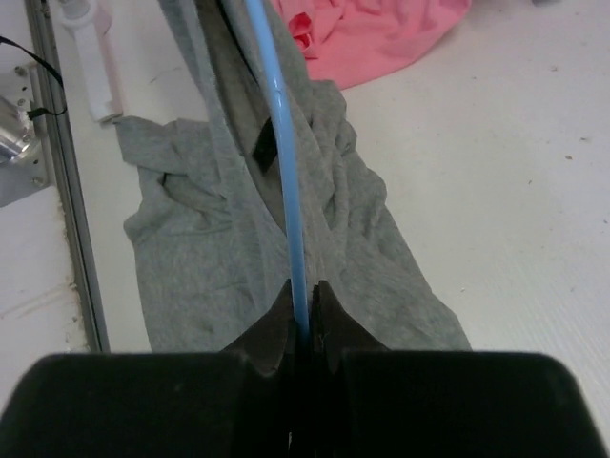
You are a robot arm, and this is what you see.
Estimate how far from the lens pixel (376,62) is. Use a full sentence. The range from the camera to pixel (376,62) is 16.4 inches.
Find the depth of pixel (39,328). Use a full sentence. The image puts pixel (39,328) at a depth of 14.6 inches.
please estimate depth for pixel (180,297)
Use a full sentence. Measured from the camera, pixel (180,297) is 14.4 inches away.
